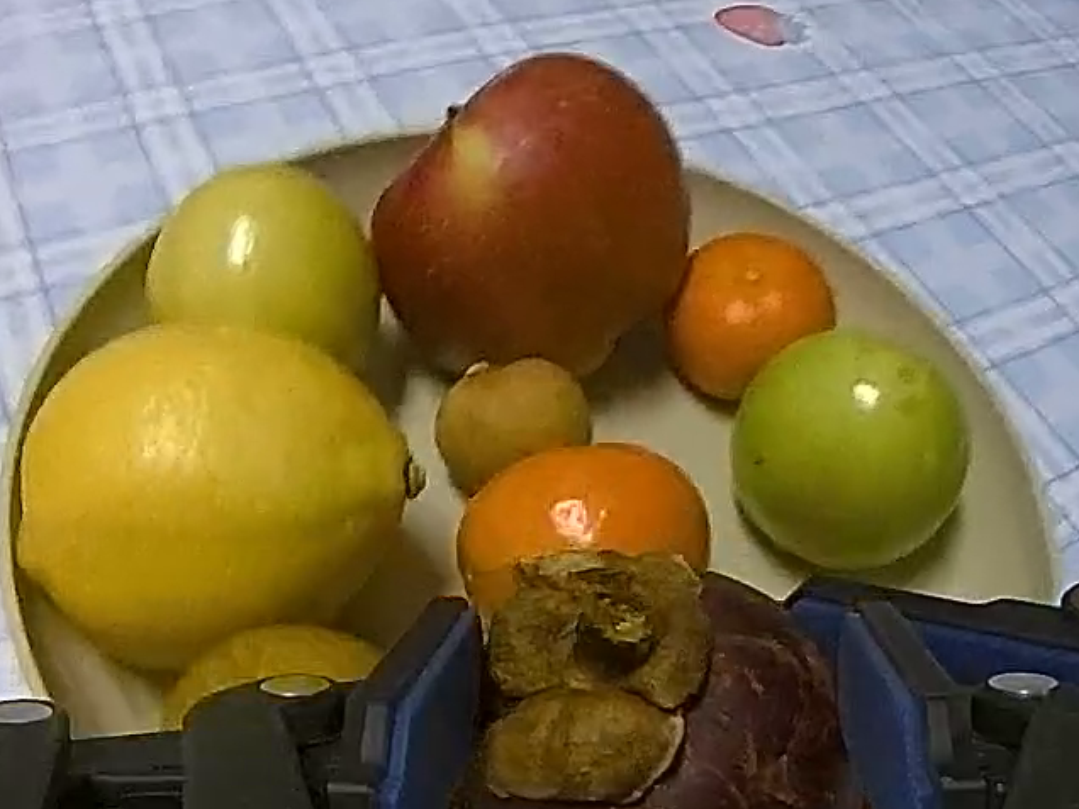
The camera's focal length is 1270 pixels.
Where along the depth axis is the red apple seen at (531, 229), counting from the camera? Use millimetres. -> 231 mm
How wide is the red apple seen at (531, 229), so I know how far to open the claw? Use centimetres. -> 6.5 cm
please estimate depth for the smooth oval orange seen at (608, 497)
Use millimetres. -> 196 mm
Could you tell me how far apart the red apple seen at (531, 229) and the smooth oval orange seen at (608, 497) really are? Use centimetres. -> 5.8 cm
